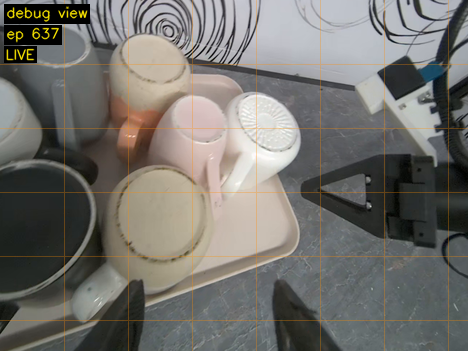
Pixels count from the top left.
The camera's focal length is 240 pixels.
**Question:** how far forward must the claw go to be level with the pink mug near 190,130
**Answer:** about 136mm

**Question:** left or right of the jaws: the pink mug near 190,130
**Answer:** left

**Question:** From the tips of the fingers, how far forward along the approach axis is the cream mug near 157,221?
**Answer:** about 74mm

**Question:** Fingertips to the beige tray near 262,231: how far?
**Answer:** about 220mm

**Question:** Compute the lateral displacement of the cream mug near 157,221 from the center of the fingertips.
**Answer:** left: 35mm

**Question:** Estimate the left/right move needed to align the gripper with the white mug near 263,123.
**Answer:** right: 64mm

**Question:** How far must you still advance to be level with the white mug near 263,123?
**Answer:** about 189mm

